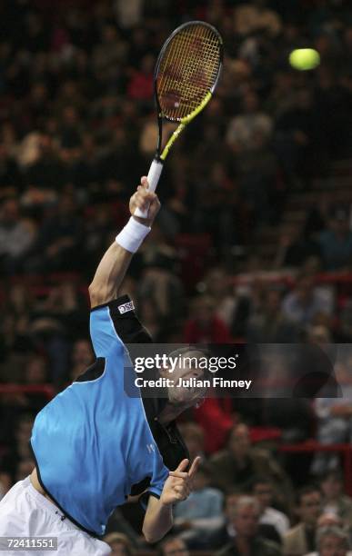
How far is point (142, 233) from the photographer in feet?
38.1

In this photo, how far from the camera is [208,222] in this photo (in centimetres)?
2812

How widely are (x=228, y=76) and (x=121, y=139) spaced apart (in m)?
1.67

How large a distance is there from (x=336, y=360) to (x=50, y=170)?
46.8 feet

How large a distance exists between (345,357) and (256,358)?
2.71 meters

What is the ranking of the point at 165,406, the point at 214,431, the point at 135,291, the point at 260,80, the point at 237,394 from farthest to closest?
the point at 260,80 → the point at 135,291 → the point at 214,431 → the point at 237,394 → the point at 165,406

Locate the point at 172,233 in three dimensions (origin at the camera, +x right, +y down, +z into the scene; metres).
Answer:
(-0.04, -0.50, 27.81)

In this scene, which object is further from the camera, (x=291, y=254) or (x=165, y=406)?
(x=291, y=254)

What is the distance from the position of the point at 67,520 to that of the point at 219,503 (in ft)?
23.7

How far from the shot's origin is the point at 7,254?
96.1ft

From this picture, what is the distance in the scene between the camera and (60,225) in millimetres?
28811

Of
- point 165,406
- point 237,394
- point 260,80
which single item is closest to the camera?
point 165,406

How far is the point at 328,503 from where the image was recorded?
1844 centimetres

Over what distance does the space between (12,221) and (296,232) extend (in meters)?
3.78

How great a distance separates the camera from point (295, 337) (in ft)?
73.9

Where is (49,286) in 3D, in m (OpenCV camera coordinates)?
(-1.46, 0.10, 28.42)

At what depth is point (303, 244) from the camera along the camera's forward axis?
2643 centimetres

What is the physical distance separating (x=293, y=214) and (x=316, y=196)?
1.18 ft

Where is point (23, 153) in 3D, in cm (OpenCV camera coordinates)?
(-209, -171, 3373)

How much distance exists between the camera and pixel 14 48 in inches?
1528

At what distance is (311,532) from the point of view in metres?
17.4

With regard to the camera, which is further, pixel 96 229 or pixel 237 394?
pixel 96 229
